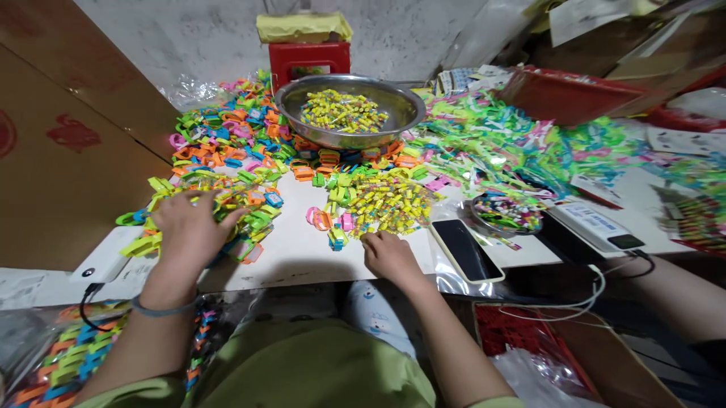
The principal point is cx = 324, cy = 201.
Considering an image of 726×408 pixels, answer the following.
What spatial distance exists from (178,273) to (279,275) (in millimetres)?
190

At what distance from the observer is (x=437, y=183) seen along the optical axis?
50.2cm

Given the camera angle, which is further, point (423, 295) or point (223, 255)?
point (223, 255)

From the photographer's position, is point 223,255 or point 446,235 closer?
point 223,255

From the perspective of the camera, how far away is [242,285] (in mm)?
340

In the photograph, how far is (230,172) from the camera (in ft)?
1.89

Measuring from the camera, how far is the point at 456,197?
1.593 ft

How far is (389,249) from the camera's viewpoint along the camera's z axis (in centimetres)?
31.8

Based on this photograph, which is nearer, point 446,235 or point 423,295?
point 423,295

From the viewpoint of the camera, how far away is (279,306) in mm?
340

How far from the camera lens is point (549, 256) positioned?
0.38m

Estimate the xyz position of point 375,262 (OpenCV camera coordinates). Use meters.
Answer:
(0.093, 0.149, 0.323)

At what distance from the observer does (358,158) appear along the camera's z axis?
536 millimetres

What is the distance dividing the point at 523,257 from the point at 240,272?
59.8cm

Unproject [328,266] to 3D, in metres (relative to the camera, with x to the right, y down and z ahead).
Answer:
(0.008, 0.178, 0.360)

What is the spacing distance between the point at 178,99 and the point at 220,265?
0.96 m

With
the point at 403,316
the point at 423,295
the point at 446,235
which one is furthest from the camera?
the point at 446,235

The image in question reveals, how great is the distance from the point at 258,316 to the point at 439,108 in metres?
0.89

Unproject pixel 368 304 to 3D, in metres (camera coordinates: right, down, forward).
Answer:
(0.094, 0.294, 0.375)

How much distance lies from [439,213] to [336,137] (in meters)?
0.37

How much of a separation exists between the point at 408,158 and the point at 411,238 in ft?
1.02

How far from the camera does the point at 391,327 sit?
325 millimetres

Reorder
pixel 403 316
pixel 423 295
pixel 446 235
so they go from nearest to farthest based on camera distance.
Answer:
pixel 423 295 → pixel 403 316 → pixel 446 235
